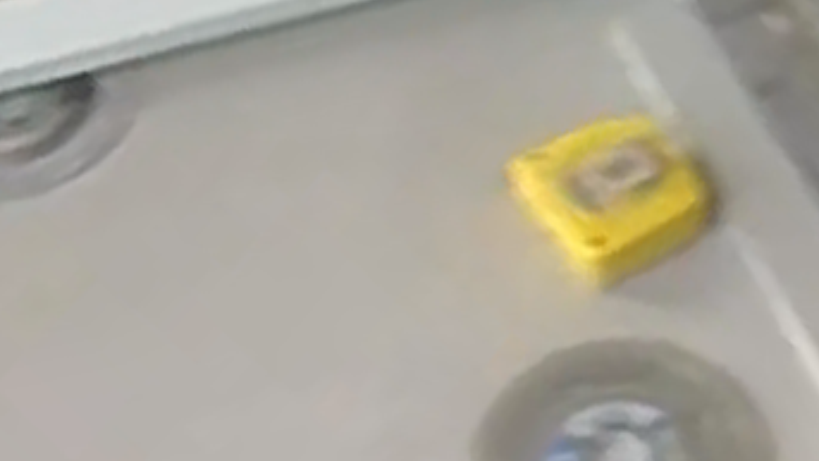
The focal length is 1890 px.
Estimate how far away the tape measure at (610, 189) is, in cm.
66.7
